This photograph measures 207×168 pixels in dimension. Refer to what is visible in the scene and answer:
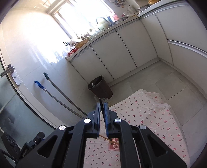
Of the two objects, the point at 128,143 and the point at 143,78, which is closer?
the point at 128,143

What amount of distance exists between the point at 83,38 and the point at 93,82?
994 mm

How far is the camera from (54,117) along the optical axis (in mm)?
449

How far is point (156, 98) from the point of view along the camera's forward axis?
42.0cm

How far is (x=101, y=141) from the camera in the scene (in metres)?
0.388

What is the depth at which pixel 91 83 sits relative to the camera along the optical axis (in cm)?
116.4

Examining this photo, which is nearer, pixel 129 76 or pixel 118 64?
pixel 118 64

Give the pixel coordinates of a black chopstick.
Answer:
(101, 103)

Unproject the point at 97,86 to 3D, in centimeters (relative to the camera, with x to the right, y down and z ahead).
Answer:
(-6.3, 1.6, 97.0)

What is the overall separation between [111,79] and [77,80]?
0.519 metres

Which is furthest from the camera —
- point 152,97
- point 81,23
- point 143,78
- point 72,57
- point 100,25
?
point 81,23

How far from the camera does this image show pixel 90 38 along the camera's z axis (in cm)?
118.0

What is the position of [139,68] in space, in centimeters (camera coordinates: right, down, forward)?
(56.4, -25.3, 111.1)

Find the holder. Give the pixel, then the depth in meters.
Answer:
(115, 143), 0.279 meters

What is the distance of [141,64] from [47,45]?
54.02 inches

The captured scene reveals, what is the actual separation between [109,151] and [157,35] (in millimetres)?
1142

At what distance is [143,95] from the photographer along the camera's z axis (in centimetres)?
46.2

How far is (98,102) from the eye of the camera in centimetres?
109.6

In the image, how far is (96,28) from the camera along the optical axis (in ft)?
4.285
